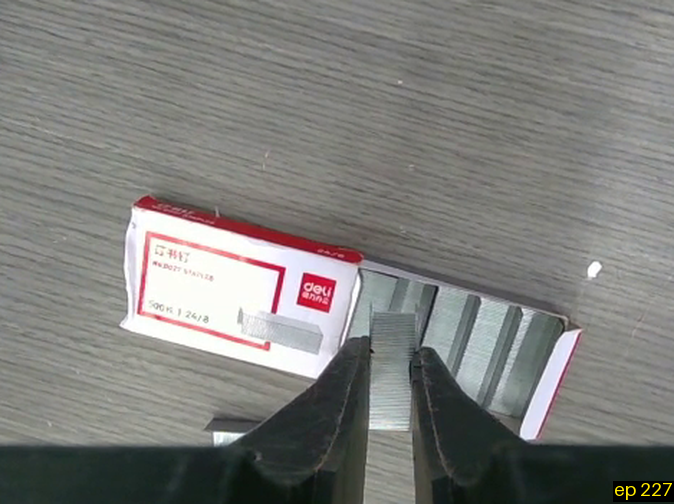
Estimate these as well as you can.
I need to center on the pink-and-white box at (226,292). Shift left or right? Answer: Left
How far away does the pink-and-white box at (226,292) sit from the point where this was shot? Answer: ~0.166 metres
